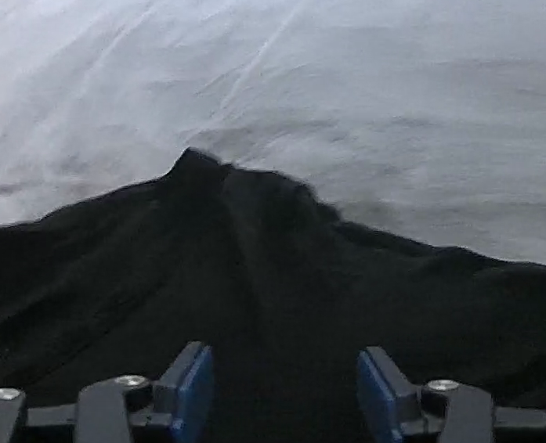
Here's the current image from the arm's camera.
Question: From where this photo was taken, how far away is pixel (135, 167)? Reply in plain English.
Answer: In this image, the depth of pixel (135, 167) is roughly 33 centimeters.

Question: Which is farther from the spot the photo was taken from, pixel (390, 103) or pixel (531, 290)? Reply in plain English.
Answer: Comparing pixel (531, 290) and pixel (390, 103), the more distant object is pixel (390, 103).

Question: What distance separates pixel (224, 268) from pixel (247, 336)? Reply in plain English.
Answer: The Euclidean distance from pixel (224, 268) to pixel (247, 336) measures 4 centimeters.

Question: Pixel (531, 290) and pixel (135, 167): distance? Reply in plain English.
Answer: Measured point to point, pixel (531, 290) and pixel (135, 167) are 23 centimeters apart.

